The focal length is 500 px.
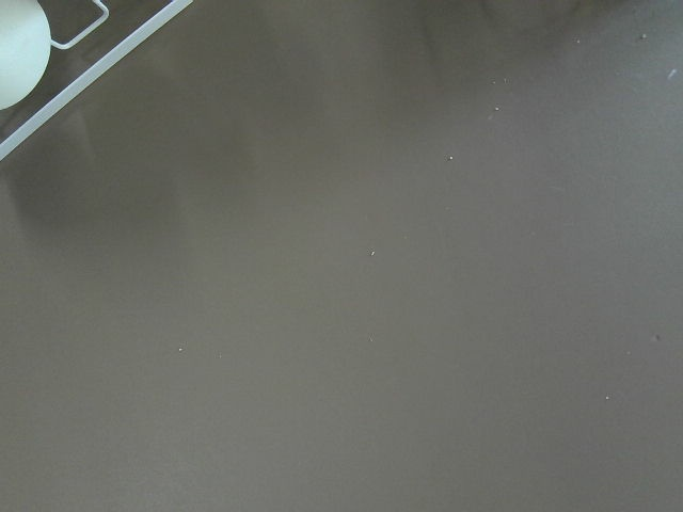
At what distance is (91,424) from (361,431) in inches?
8.18

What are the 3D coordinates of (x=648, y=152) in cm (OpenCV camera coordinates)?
(22.9, -8.0, 37.0)

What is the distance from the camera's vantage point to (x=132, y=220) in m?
0.373

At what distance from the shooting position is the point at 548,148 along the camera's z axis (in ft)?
1.212

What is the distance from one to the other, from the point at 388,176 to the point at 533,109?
0.117 metres

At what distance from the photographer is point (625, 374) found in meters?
0.379

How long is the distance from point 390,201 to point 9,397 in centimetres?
32.9

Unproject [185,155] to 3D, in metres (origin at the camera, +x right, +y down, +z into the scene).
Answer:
(-0.117, -0.077, 0.370)

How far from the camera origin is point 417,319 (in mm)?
377

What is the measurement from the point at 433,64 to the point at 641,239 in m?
0.204

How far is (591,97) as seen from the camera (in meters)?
0.367

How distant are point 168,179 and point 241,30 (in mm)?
123

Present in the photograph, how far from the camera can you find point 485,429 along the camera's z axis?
382mm

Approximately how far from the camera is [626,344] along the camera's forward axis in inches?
14.88

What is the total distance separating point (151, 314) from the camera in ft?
1.236

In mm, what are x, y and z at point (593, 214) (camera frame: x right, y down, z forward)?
(189, -33, 372)

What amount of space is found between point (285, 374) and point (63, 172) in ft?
0.740

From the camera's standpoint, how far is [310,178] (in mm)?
371
